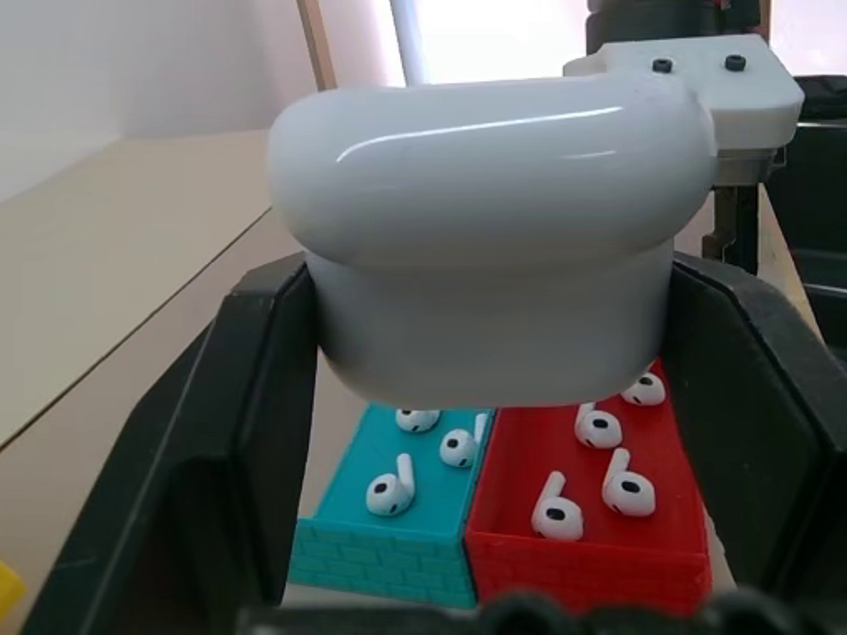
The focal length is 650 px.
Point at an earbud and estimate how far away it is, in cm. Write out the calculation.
Pixel: (626, 489)
Edges: (605, 482), (650, 482)
Apparent size = 650 - 605 = 45 px
Real size ≈ 1.5 cm
Depth = focal length × real size / apparent size = 650 × 1.5 / 45 = 21.7 cm
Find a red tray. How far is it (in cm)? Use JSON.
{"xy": [630, 561], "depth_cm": 18.4}
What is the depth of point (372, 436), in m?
0.287
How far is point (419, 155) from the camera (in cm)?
7.5
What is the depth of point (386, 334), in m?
0.092
